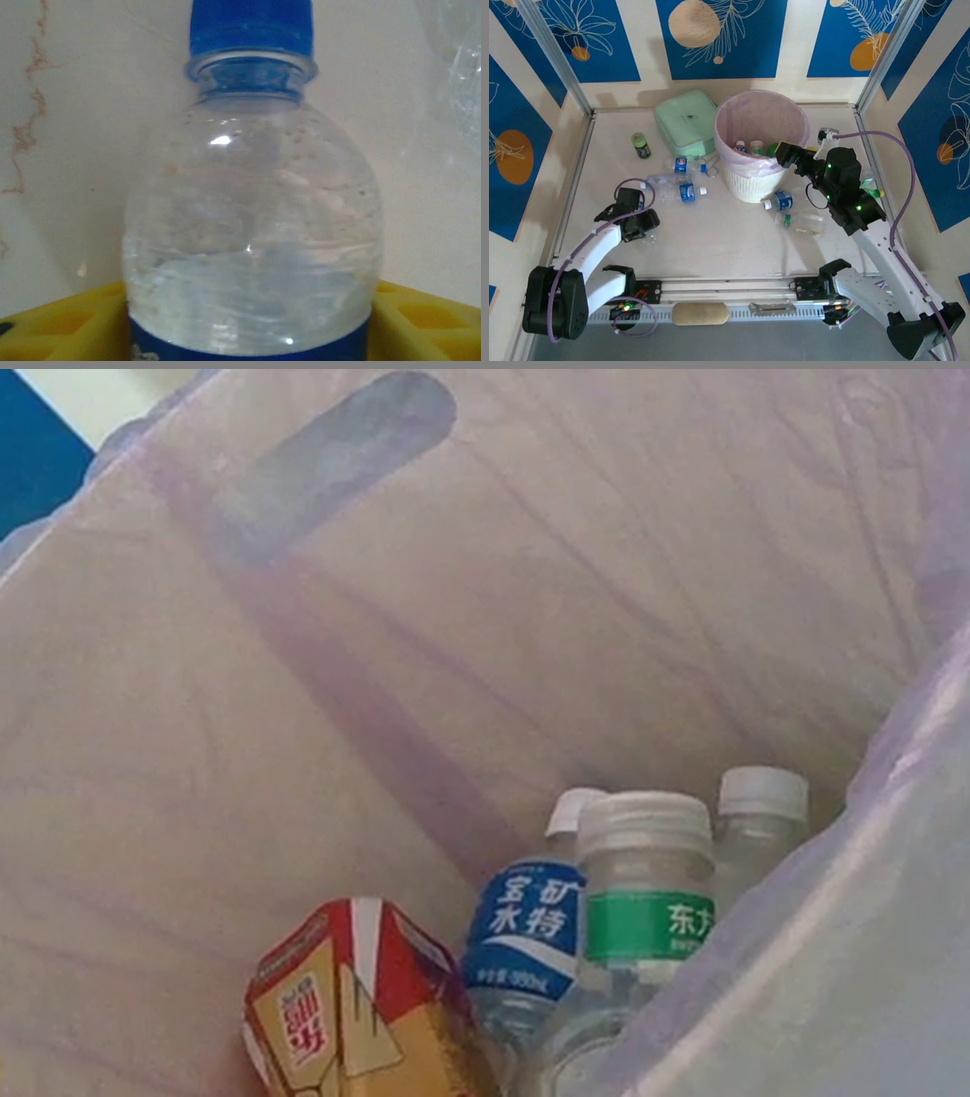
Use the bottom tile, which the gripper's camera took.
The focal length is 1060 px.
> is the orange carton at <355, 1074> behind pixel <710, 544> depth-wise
No
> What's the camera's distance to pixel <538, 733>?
About 39.2 cm
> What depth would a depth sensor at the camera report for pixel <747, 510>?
About 29.6 cm
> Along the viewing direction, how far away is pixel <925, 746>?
About 10.5 cm
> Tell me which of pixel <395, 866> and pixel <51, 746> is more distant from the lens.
Pixel <395, 866>
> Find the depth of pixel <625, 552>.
About 33.3 cm
